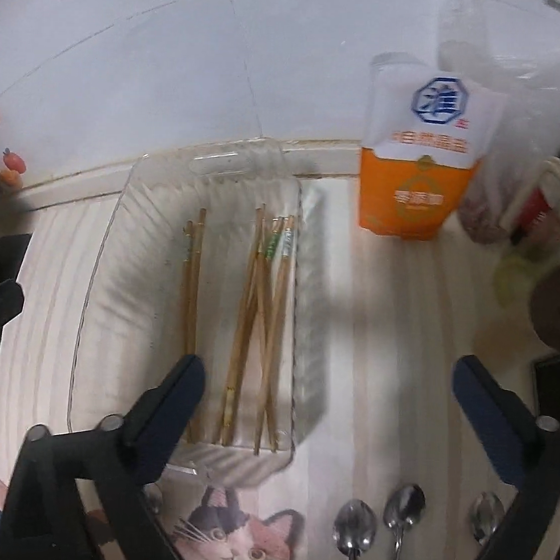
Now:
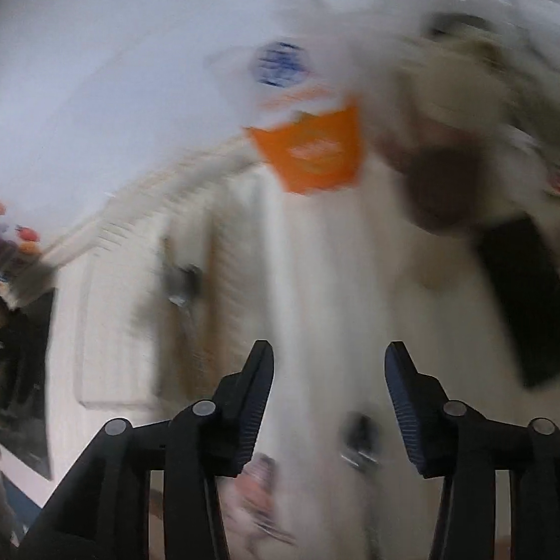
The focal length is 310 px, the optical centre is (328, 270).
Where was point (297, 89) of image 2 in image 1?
[439, 132]
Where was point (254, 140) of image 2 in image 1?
[359, 160]
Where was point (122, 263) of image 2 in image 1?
[126, 234]
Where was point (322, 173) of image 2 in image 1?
[408, 220]
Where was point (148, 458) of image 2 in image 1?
on the gripper
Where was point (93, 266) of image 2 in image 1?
[85, 224]
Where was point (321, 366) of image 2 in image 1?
[373, 428]
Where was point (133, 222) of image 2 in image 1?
[148, 187]
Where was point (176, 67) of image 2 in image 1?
[292, 34]
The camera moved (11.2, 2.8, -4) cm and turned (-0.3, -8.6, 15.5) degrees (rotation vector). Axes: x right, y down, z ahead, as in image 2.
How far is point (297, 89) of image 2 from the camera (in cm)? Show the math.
In image 1: (439, 132)
Lens distortion: too large to triangulate
Depth ≈ 24.0 cm
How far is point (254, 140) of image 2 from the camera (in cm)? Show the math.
In image 1: (359, 160)
Lens distortion: too large to triangulate
Depth ≈ 27.9 cm
